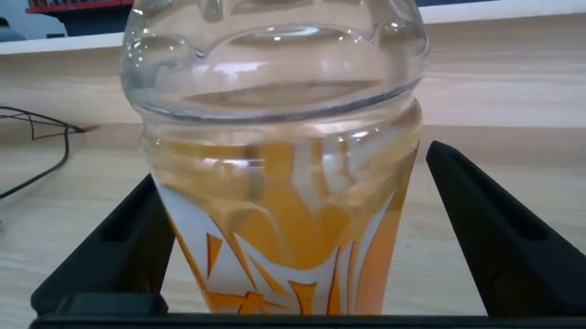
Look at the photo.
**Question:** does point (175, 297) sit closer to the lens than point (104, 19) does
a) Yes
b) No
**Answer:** a)

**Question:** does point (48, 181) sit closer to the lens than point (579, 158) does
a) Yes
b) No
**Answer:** b)

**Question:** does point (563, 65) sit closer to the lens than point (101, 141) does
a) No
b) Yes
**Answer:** b)

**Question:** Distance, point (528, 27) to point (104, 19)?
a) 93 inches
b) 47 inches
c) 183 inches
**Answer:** a)

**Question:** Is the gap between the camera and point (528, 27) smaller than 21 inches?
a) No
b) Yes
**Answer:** b)

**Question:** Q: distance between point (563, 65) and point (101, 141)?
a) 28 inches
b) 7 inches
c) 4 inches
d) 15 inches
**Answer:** a)

